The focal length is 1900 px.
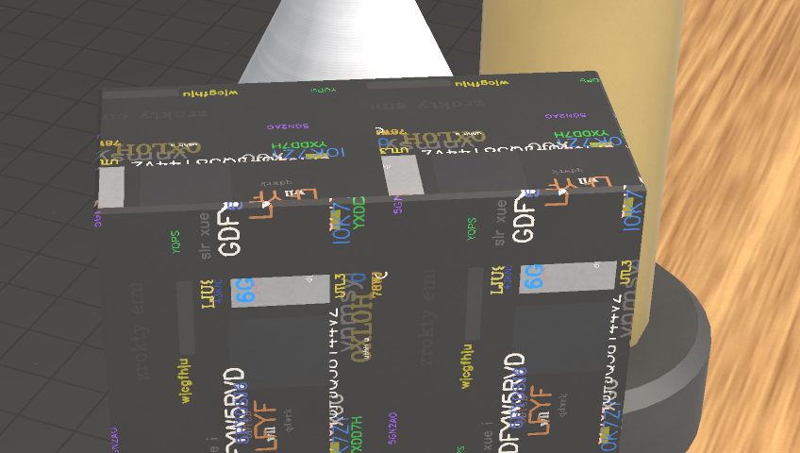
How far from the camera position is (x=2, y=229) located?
183.8 centimetres

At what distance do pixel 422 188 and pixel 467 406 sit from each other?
0.05 meters

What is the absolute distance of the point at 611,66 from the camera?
0.46 m

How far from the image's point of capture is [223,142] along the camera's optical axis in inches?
13.53

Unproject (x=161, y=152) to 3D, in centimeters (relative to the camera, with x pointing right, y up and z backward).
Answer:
(-4.3, 1.3, -34.0)

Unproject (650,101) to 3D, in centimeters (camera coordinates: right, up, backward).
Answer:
(6.2, 3.1, -47.4)

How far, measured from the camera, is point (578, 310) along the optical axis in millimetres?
347

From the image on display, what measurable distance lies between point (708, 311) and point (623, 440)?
10.0 centimetres

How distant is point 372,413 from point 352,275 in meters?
0.03

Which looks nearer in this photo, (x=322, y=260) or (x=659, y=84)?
(x=322, y=260)

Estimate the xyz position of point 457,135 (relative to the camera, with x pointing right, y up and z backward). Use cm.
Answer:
(1.0, 1.7, -34.7)

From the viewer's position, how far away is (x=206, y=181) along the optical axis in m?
0.33

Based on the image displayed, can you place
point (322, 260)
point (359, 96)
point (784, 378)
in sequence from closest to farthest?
point (322, 260) < point (359, 96) < point (784, 378)

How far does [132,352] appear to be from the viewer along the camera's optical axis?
0.34 m

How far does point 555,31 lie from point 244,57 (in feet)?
5.59

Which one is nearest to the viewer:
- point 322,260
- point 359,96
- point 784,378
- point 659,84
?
point 322,260

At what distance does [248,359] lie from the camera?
0.34m

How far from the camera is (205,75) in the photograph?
6.910 ft

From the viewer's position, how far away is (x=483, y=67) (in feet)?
1.58

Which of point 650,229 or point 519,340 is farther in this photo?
point 650,229
